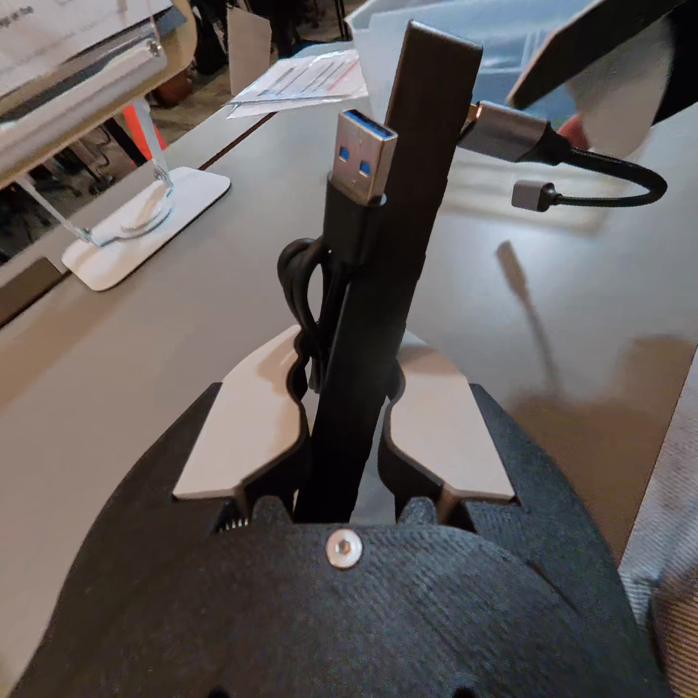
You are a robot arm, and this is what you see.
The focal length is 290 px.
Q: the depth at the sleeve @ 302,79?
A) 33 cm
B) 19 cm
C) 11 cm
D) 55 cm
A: D)
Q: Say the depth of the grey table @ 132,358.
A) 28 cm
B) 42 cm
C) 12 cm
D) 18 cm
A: A)
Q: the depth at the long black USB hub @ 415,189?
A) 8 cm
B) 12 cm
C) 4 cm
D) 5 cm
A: A)
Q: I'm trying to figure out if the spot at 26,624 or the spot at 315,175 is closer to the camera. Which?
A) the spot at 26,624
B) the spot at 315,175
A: A)
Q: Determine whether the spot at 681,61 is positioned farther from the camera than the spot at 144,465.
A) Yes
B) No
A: A)
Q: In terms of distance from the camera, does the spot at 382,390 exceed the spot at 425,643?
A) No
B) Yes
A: B)
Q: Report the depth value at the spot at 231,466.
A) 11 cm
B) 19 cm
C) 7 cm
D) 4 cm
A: C)
